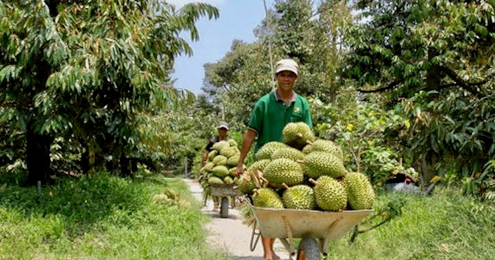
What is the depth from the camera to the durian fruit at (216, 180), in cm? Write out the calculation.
Edge pixels: (207, 181), (223, 181)
Physical size across the line of sight ≈ 30.0 cm
Size in pixels = 223 - 207 = 16 px
Focal length ≈ 490 px
Distance = focal length * physical size / size in pixels = 490 * 30.0 / 16 = 918.8 cm
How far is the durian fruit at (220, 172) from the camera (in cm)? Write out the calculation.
Edge pixels: (211, 171), (229, 171)
Physical size across the line of sight ≈ 34.8 cm
Size in pixels = 229 - 211 = 18 px
Distance = focal length * physical size / size in pixels = 490 * 34.8 / 18 = 947.3 cm
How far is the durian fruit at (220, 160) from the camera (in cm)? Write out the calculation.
Edge pixels: (212, 160), (227, 160)
Physical size across the line of sight ≈ 30.0 cm
Size in pixels = 227 - 212 = 15 px
Distance = focal length * physical size / size in pixels = 490 * 30.0 / 15 = 980.0 cm
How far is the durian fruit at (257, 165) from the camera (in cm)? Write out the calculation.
Edge pixels: (247, 168), (269, 163)
Physical size across the line of sight ≈ 18.3 cm
Size in pixels = sqrt((269 - 247)^2 + (168 - 163)^2) = 23 px
Distance = focal length * physical size / size in pixels = 490 * 18.3 / 23 = 389.9 cm
